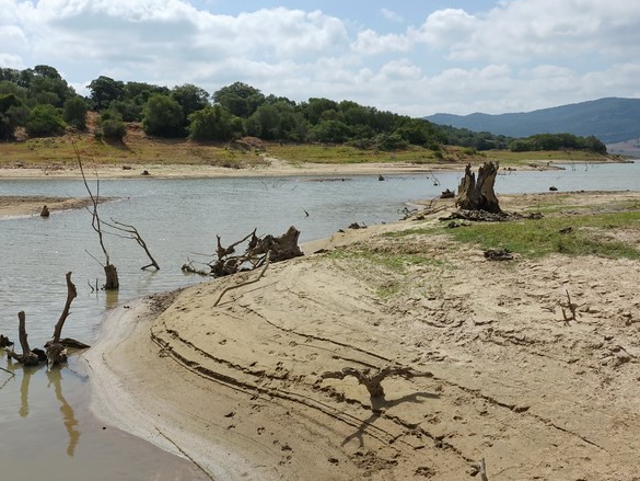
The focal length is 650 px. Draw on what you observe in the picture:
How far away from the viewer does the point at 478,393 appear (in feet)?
21.5

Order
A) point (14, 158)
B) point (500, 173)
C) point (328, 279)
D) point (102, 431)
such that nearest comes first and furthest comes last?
point (102, 431), point (328, 279), point (14, 158), point (500, 173)

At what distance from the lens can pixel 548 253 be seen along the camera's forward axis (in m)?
9.67

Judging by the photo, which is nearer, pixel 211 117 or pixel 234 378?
pixel 234 378

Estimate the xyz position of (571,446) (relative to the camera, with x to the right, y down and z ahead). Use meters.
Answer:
(2.10, 1.72, 5.58)

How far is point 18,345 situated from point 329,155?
2464 inches

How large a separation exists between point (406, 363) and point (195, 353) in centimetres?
320

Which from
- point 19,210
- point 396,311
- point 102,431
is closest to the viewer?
point 102,431

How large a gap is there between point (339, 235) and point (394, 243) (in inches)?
240

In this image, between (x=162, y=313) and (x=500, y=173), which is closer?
(x=162, y=313)

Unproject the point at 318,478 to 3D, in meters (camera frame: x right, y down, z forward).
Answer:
(-0.01, 2.19, 6.03)

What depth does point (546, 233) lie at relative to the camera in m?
11.0

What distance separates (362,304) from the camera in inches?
362

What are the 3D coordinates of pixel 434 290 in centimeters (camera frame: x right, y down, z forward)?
(158, 69, 908)

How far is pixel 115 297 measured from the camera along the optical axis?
45.2 feet

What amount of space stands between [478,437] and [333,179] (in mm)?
49469

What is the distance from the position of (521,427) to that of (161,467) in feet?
11.5

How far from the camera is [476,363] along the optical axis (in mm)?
7072

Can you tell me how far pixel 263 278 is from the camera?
453 inches

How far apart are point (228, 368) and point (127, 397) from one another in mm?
1329

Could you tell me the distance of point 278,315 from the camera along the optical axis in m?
9.51

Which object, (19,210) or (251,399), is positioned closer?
(251,399)

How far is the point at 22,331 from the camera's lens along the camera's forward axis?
938 cm
